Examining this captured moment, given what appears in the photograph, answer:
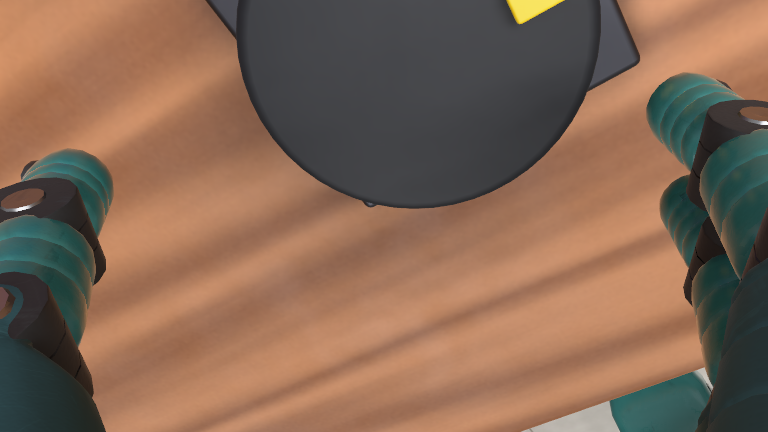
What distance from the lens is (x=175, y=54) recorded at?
21.6 cm

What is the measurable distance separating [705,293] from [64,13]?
0.22 meters

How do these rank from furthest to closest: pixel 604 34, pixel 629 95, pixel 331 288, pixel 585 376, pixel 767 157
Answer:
pixel 585 376
pixel 331 288
pixel 629 95
pixel 604 34
pixel 767 157

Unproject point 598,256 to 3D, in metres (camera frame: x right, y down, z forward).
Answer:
(0.097, 0.018, 0.260)

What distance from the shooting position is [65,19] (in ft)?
0.69

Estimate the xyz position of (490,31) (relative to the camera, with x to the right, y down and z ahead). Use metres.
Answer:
(0.027, -0.047, 0.146)

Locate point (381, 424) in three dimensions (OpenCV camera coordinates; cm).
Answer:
(-0.1, 11.9, 33.1)

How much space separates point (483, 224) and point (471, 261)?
0.068ft

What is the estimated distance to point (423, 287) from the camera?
274 mm

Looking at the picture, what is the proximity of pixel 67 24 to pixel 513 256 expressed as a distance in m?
0.20

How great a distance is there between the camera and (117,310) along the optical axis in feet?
0.95

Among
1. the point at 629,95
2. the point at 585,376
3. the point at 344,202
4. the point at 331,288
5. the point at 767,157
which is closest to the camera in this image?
the point at 767,157

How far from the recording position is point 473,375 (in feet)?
1.00

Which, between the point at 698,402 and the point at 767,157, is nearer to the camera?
the point at 767,157

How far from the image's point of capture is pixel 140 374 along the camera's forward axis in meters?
0.32

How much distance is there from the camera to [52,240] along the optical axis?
99 mm

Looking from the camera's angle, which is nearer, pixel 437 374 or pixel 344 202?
pixel 344 202

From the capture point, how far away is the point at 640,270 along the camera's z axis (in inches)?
10.37

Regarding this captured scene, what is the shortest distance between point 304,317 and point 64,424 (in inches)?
8.78

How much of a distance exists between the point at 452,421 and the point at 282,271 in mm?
137

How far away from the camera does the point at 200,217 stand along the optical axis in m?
0.26

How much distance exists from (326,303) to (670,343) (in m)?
0.17
